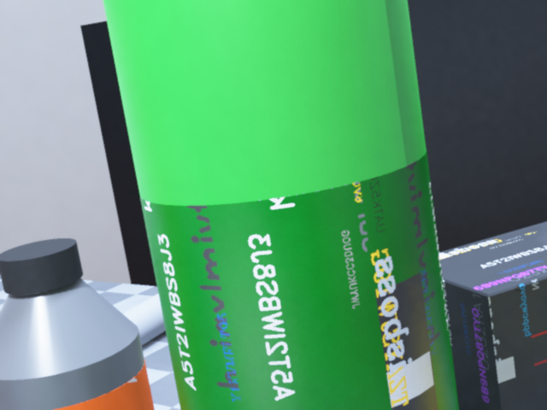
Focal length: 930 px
Given 0.16 meters, is the spot at pixel <426, 321> nearer the camera than that? nope
Identify whichever of the spot at pixel <82, 183> and the spot at pixel <293, 136> lies farther from the camera. the spot at pixel <82, 183>
Relative to the camera, is the spot at pixel <194, 316> nearer than the spot at pixel <13, 321>? yep
So which is further, the spot at pixel <302, 96> or the spot at pixel <55, 103>? the spot at pixel <55, 103>
How far would I have to move to get from the spot at pixel <55, 103> to the spot at pixel <302, 96> in a straight line? No need to be exact. roughly 2.93 meters
